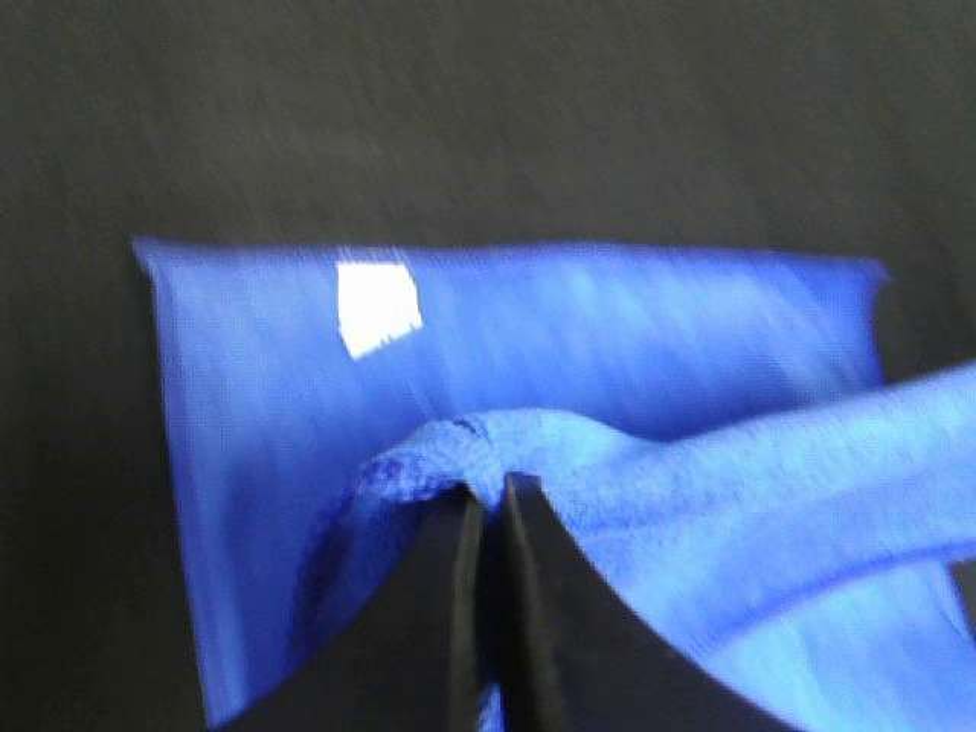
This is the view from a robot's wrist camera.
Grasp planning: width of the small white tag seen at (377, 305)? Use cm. 3cm
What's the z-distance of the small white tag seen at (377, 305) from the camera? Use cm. 25cm
